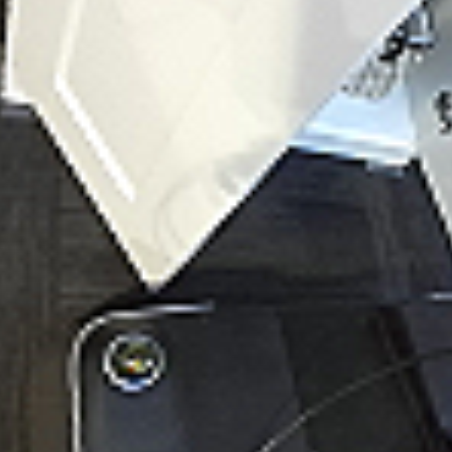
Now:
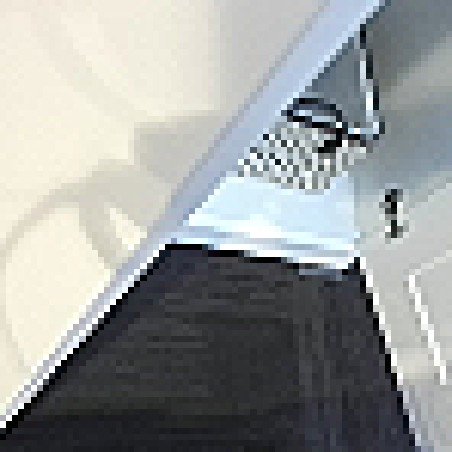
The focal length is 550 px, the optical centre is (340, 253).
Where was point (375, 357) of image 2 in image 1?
[437, 238]
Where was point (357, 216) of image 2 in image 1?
[413, 120]
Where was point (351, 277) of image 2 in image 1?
[411, 174]
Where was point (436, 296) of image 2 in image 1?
out of view
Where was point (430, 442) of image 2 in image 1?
out of view
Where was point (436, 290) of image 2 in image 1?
out of view
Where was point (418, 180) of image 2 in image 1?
out of view
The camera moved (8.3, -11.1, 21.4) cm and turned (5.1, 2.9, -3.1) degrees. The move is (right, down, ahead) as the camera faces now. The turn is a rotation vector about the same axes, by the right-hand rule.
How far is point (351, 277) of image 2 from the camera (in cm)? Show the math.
Match in image 1: (411, 174)
Lens distortion: small
With the camera's turn undone = (411, 174) rotated by (-5.1, -2.9, 3.1) degrees = (385, 227)
Shift in y = 227 − 277 = -50 px
Pixels from centre = 227 − 253 = -26 px
Depth = (focal length × move down − pixels from centre × move ahead) / shift = (550 × (-11.1) − (-26) × 21.4) / (-50) = (-6105 − (-556.4)) / (-50) = -5548.6 / (-50) = 111.0 cm
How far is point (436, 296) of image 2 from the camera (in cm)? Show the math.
Match in image 1: out of view, so can't triangulate
Estimated depth ≈ 90.2 cm
